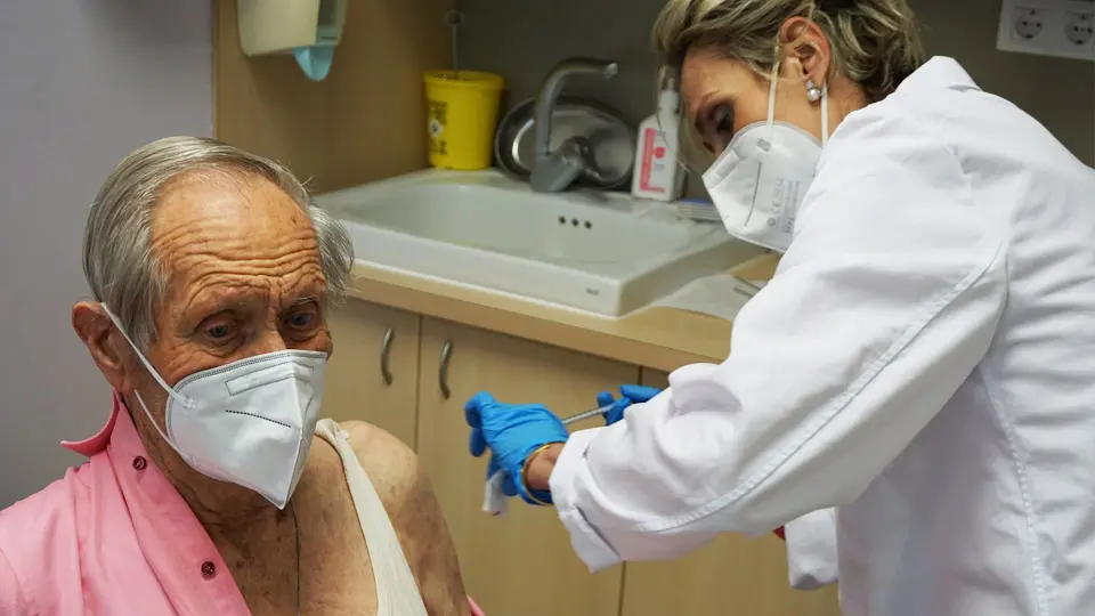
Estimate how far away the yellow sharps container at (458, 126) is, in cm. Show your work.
Opposite edges: (463, 70), (463, 170)
Actual span ≈ 24.9 cm
Apparent span = 170 - 70 = 100 px
Focal length ≈ 1130 px
Depth = focal length · actual span / apparent span = 1130 · 24.9 / 100 = 281.4 cm
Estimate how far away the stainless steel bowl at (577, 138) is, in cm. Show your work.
Opposite edges: (495, 135), (635, 151)
Actual span ≈ 34.1 cm
Apparent span = √((635 - 495)² + (151 - 135)²) = 141 px
Depth = focal length · actual span / apparent span = 1130 · 34.1 / 141 = 273.3 cm
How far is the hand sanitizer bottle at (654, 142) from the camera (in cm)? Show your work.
Opposite edges: (667, 67), (651, 199)
Actual span ≈ 31.2 cm
Apparent span = √((667 - 651)² + (199 - 67)²) = 133 px
Depth = focal length · actual span / apparent span = 1130 · 31.2 / 133 = 265.1 cm
